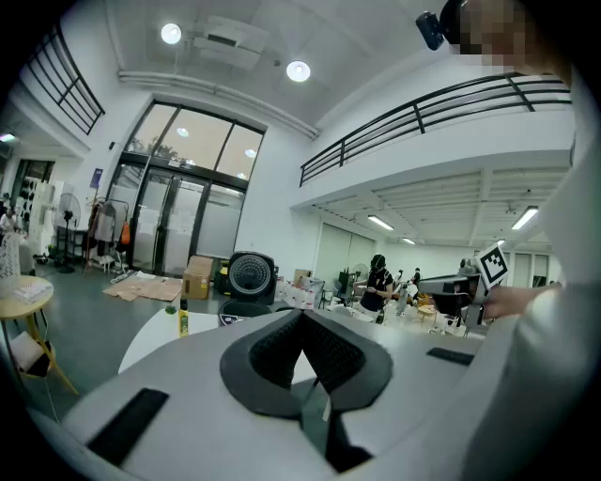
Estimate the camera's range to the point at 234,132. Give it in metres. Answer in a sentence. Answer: From the lens, the point at 234,132 is about 3.128 metres away.
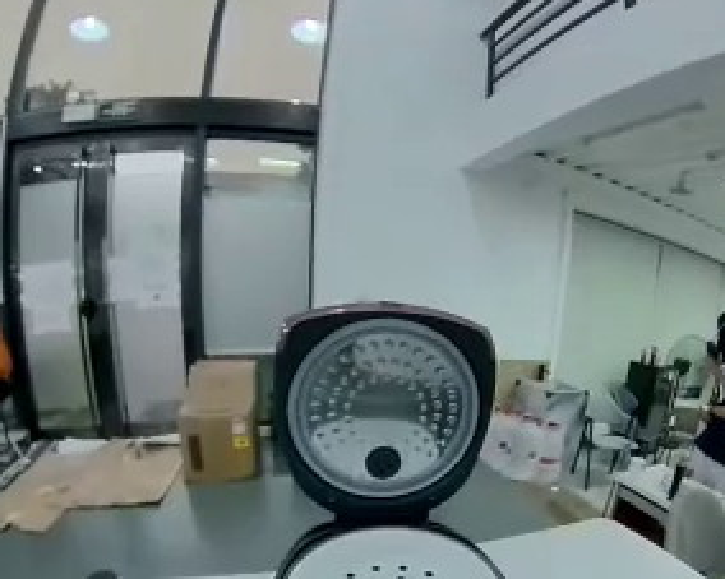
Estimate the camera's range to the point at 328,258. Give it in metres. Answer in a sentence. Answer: From the lens, the point at 328,258 is about 3.156 metres away.
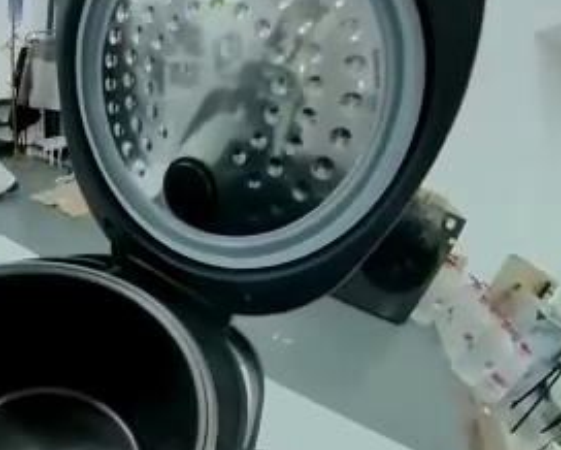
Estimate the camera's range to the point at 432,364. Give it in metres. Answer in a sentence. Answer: From the lens, the point at 432,364 is about 2.011 metres away.
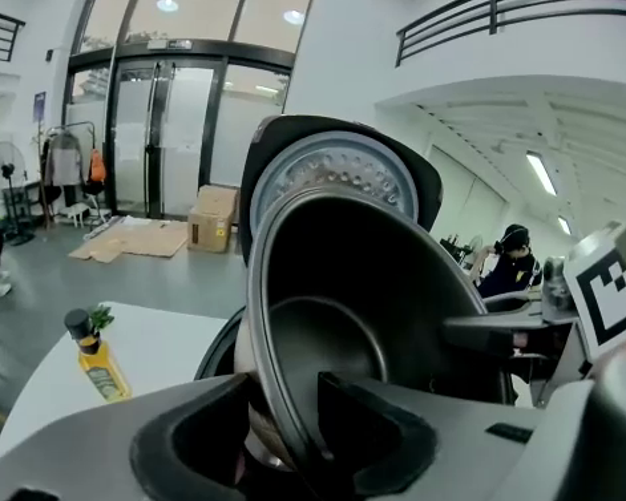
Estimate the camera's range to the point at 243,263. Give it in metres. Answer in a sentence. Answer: From the lens, the point at 243,263 is about 2.249 metres away.
